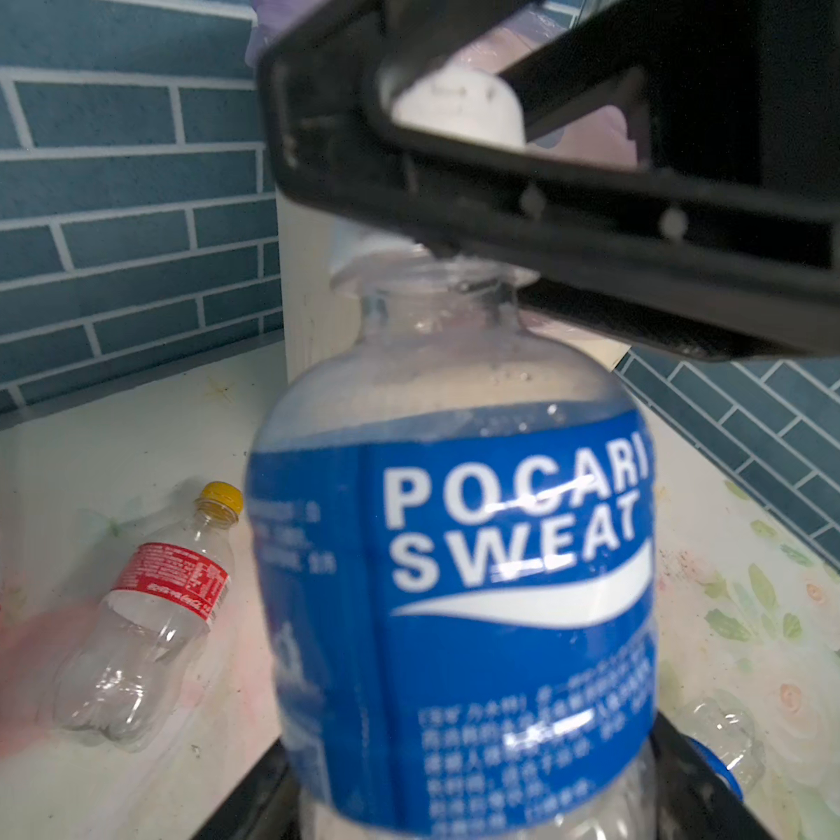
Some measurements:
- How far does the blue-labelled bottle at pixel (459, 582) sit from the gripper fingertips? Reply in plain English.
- Straight-line range from the fingertips to the blue-labelled bottle at pixel (459, 582): 2.0 inches.
